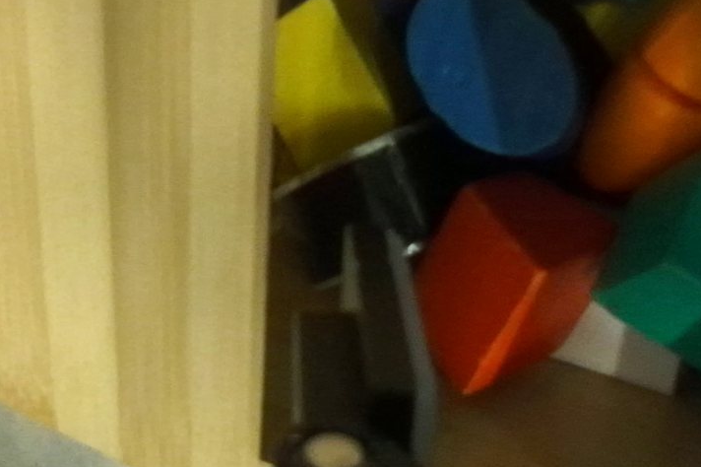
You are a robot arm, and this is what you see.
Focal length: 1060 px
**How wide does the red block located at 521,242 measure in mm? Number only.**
38

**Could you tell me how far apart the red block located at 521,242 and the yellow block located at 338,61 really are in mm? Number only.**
68

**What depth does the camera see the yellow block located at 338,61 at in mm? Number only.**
269

